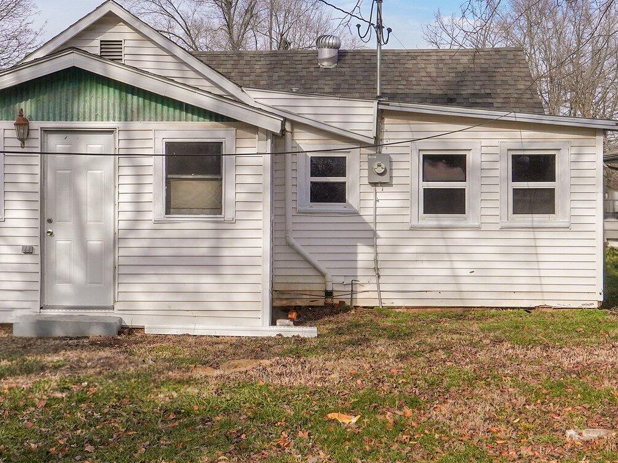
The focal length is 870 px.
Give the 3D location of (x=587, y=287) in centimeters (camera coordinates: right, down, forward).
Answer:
(400, 79, 1319)

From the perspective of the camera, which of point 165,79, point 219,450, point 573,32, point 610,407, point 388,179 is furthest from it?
point 573,32

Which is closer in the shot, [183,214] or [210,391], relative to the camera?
[210,391]

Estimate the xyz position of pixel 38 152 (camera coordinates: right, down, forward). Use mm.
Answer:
(-3251, -945, 10207)

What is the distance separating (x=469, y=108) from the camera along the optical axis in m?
13.4

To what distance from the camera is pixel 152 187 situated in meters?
10.4

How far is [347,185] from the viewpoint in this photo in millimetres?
13109

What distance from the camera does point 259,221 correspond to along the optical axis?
34.6ft

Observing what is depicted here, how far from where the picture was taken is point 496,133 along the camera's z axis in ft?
42.6

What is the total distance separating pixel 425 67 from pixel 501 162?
3.59m

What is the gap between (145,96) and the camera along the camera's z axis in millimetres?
10406

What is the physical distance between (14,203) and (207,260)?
8.01 feet

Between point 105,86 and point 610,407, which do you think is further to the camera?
point 105,86

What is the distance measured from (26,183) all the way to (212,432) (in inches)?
200

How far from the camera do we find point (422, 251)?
13089 mm

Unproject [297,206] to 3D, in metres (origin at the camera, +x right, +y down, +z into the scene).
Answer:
(-0.19, -0.38, 13.06)

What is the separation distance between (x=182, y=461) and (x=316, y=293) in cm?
734

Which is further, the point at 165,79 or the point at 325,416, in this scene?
the point at 165,79

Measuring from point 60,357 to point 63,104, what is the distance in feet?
10.5

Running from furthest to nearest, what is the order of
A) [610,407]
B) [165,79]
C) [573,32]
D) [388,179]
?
[573,32], [388,179], [165,79], [610,407]

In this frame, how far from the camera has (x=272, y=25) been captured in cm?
3839

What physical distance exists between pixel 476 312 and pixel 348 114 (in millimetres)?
3363

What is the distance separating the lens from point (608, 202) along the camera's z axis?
36.3 meters
